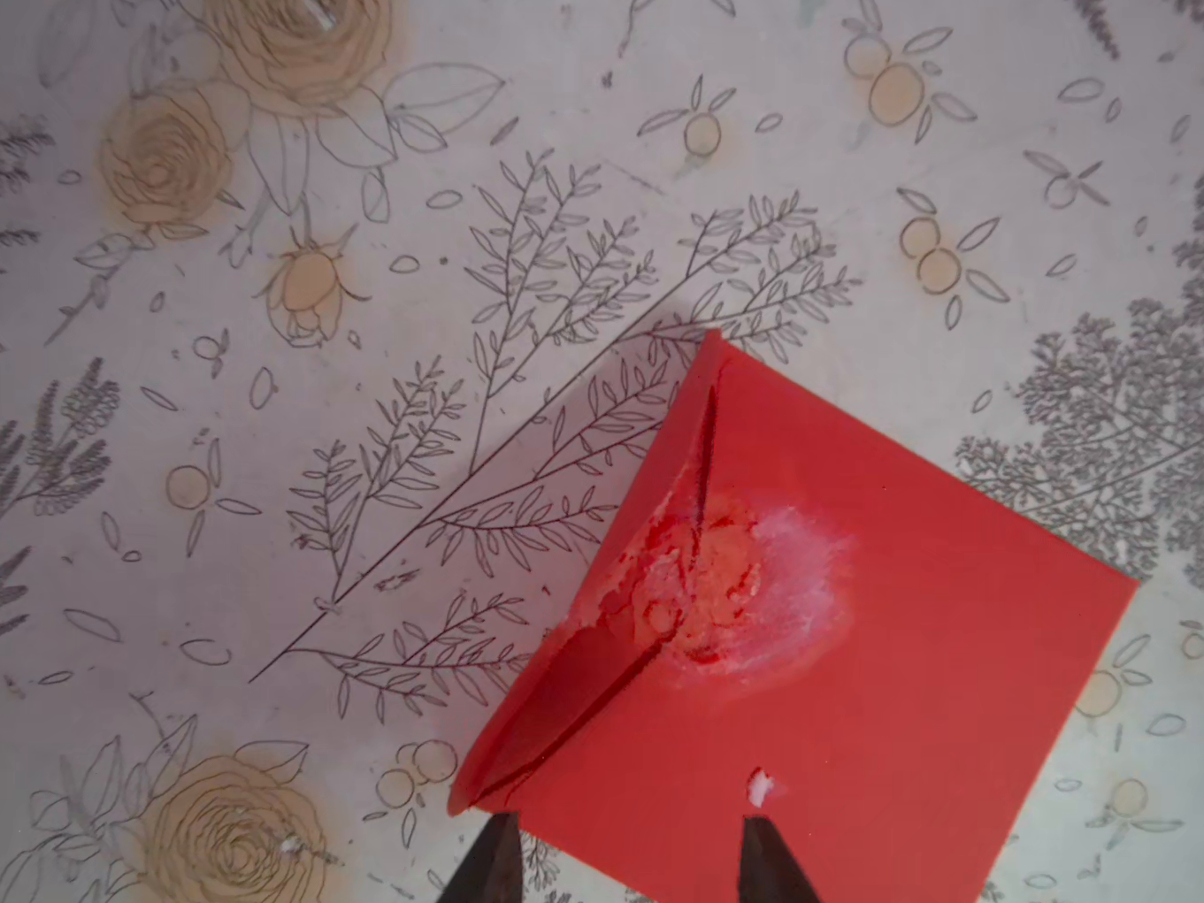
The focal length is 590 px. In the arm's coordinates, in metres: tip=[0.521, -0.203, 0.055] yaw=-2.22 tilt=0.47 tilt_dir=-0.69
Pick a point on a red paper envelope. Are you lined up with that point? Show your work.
Red paper envelope: at (828, 623)
Where the gripper would land: (643, 751)
Gap right in the image ~ 0.040 m
Gap up in the image ~ 0.025 m
Image right, in the arm's axes = (cos(yaw), sin(yaw)) = (cos(-2.22), sin(-2.22)) = (-0.605, -0.797)
Image up, in the arm's axes = (-sin(yaw), cos(yaw)) = (0.797, -0.605)
Move = gap right * image right + gap up * image up = 0.040 * (-0.605, -0.797) + 0.025 * (0.797, -0.605) = (-0.004, -0.047) m
Target = tip + move = (0.521, -0.203) + (-0.004, -0.047) = (0.517, -0.250) m
Distance to move = sqrt((-0.004)**2 + (-0.047)**2) = 0.047 m
Lined up (within 0.02 m)? 0.047 >= 0.02, so no
